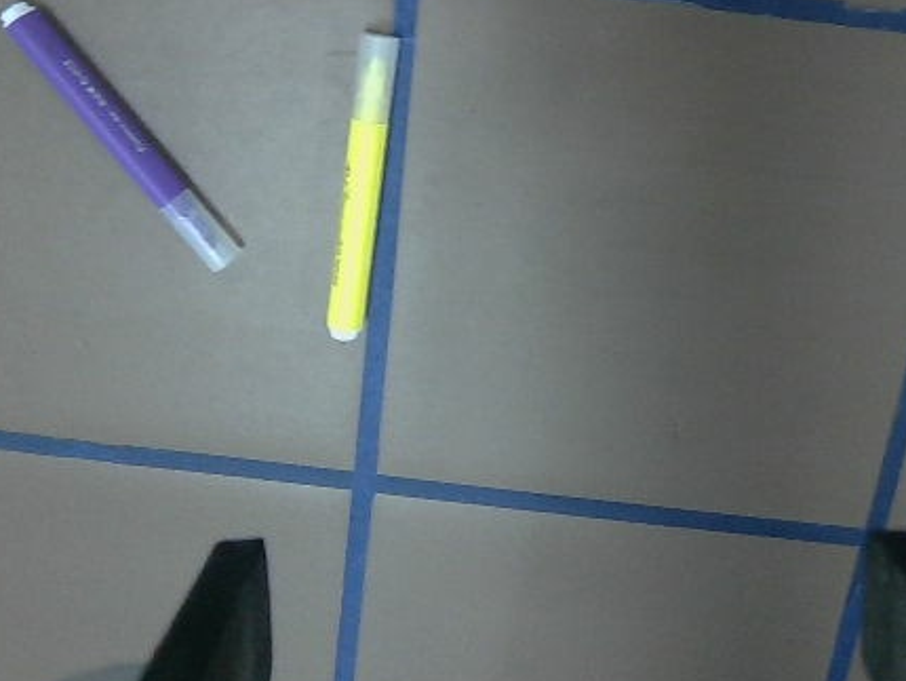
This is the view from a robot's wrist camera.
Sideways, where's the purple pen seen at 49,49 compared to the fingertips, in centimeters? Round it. About 19 cm to the left, I think.
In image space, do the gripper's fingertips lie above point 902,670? Yes.
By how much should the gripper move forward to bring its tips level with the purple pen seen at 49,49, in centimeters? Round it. Approx. 24 cm.
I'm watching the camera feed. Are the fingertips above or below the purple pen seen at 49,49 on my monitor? The fingertips appear below the purple pen seen at 49,49 in the photo.
